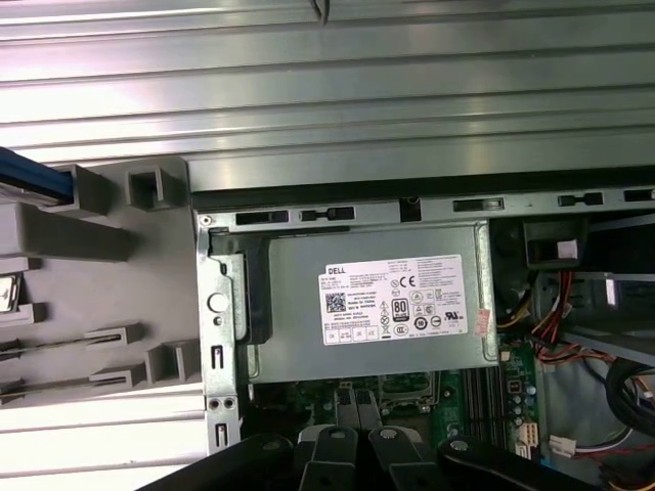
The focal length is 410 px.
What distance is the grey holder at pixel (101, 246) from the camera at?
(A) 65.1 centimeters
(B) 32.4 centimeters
B
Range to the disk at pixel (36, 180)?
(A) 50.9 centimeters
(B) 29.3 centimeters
B
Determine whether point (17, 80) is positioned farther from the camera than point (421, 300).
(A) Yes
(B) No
A
